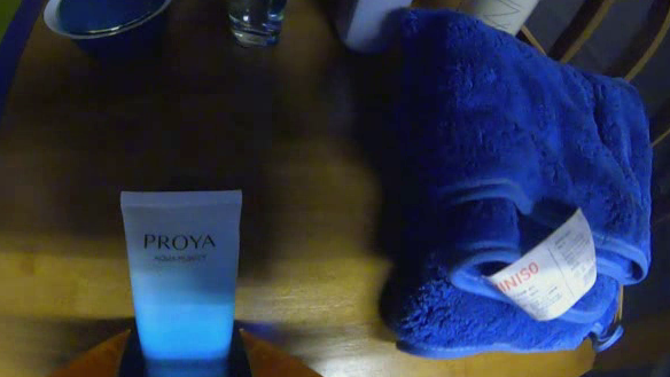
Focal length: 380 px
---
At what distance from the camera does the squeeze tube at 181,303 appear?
9.6 centimeters.
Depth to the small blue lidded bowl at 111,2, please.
Somewhere near 14.2 centimeters.
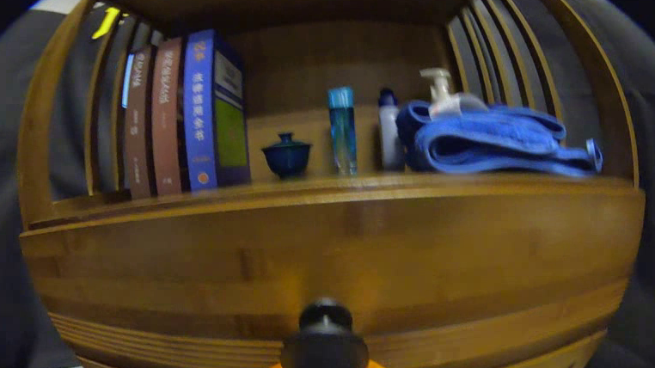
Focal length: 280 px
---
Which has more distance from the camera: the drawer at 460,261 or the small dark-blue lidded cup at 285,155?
The small dark-blue lidded cup is deeper.
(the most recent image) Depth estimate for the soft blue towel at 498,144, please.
Depth: 18.9 centimeters.
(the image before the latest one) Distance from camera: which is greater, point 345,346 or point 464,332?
Point 345,346 is further away.
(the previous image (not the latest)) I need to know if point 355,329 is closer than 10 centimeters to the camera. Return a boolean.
False
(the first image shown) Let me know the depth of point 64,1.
Depth: 14.0 centimeters.
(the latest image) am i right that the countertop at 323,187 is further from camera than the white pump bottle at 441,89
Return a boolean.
False
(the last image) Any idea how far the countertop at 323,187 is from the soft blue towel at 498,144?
Somewhere around 14.8 centimeters.
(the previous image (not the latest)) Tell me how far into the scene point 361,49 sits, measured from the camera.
Maybe 22.7 centimeters.
